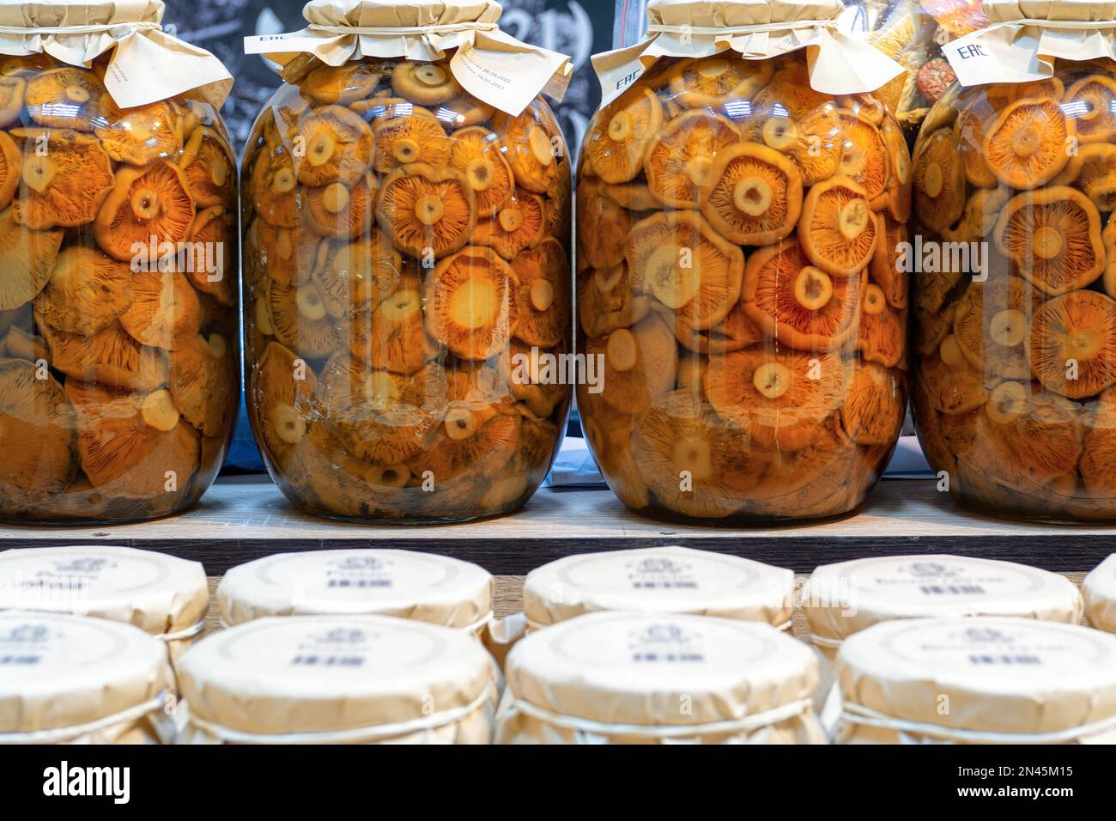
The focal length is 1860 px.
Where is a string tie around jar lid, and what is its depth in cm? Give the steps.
Location: (655, 728)
Edge pixels: (497, 720), (809, 710)
Span in pixels = sqrt((809 - 497)^2 + (720 - 710)^2) = 312 px
Physical span ≈ 9.1 cm
Depth = focal length * physical span / span in pixels = 1860 * 9.1 / 312 = 54.2 cm
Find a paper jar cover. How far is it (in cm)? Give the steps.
Location: (331, 673)
Edge pixels: (179, 680), (492, 667)
Span in pixels = sqrt((492 - 179)^2 + (680 - 667)^2) = 313 px
Physical span ≈ 9.2 cm
Depth = focal length * physical span / span in pixels = 1860 * 9.2 / 313 = 54.7 cm
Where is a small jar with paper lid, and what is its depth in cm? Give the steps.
Location: (658, 684)
Edge pixels: (506, 682), (817, 682)
Span in pixels = 817 - 506 = 311 px
Physical span ≈ 9.2 cm
Depth = focal length * physical span / span in pixels = 1860 * 9.2 / 311 = 55.0 cm
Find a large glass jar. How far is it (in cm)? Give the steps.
Location: (741, 292)
Edge pixels: (735, 54), (748, 519)
Span in pixels = sqrt((748 - 735)^2 + (519 - 54)^2) = 465 px
Physical span ≈ 21.3 cm
Depth = focal length * physical span / span in pixels = 1860 * 21.3 / 465 = 85.2 cm
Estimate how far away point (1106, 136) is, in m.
0.83
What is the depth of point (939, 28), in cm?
95.1
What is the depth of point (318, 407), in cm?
86.2
